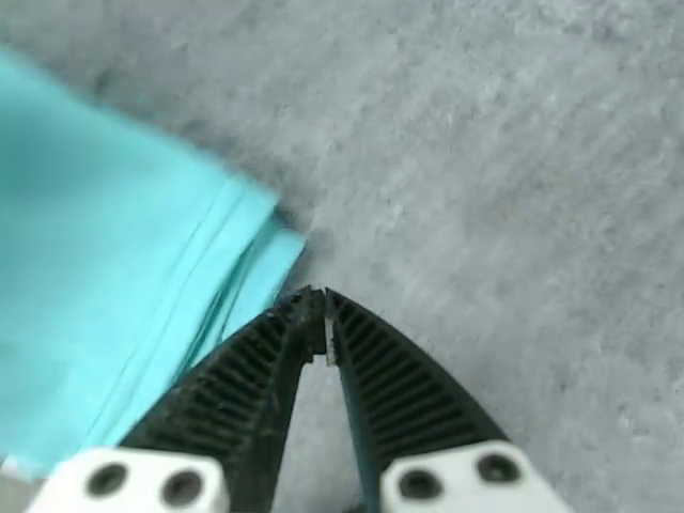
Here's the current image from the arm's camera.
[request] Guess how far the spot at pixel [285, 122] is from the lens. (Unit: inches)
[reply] 7.0 inches
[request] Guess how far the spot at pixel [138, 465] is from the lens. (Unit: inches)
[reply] 3.0 inches
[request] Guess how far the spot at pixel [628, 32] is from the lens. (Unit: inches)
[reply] 6.6 inches
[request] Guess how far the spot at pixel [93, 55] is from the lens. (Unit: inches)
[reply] 6.7 inches
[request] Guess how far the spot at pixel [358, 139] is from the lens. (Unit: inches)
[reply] 7.1 inches
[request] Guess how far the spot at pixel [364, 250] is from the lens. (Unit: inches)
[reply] 7.7 inches
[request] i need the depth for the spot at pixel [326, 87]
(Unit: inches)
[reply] 6.8 inches
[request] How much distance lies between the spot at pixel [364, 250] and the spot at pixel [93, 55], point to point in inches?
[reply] 4.8 inches
